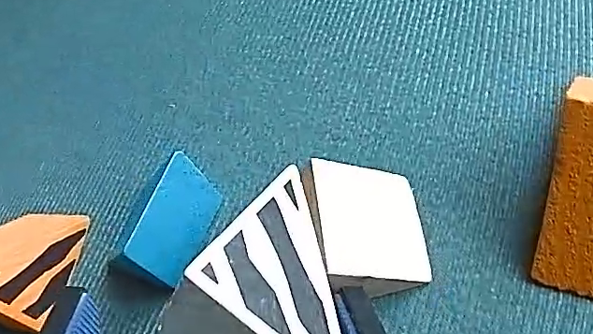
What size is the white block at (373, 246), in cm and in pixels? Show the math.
Physical size ≈ 3.0 cm
Edge pixels: (353, 166), (385, 294)
Size in pixels = √((385 - 353)² + (294 - 166)²) = 132 px
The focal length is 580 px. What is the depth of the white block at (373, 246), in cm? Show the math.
Distance = focal length × physical size / size in pixels = 580 × 3.0 / 132 = 13.2 cm
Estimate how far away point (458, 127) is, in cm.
14.0
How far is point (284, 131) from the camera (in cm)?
16.5
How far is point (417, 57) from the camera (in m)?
0.158
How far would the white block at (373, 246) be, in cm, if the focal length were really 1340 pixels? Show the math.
Distance = focal length × physical size / size in pixels = 1340 × 3.0 / 132 = 30.5 cm
